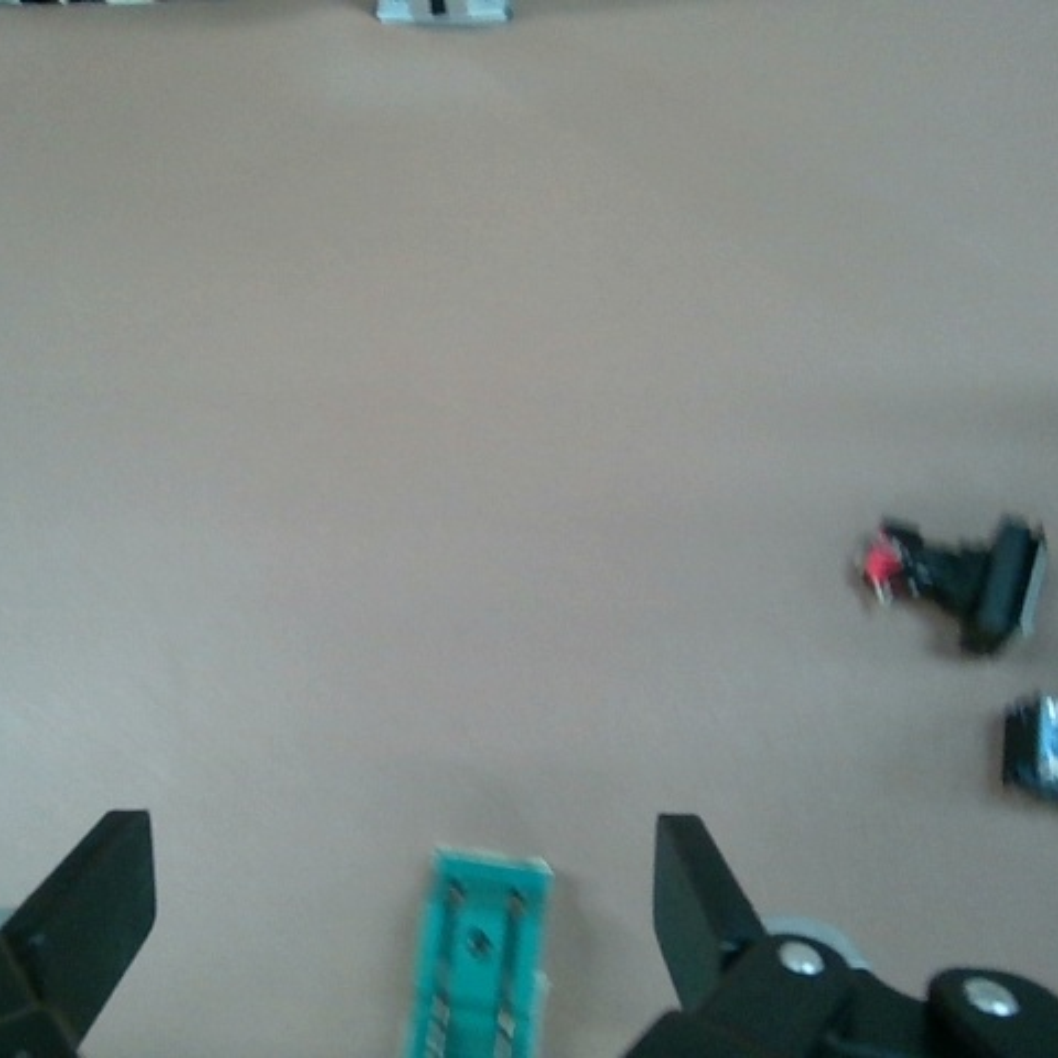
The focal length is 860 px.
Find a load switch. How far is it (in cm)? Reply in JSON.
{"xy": [483, 964], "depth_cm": 28.6}
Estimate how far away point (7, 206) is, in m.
0.505
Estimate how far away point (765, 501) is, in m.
0.390
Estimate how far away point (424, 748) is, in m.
0.361
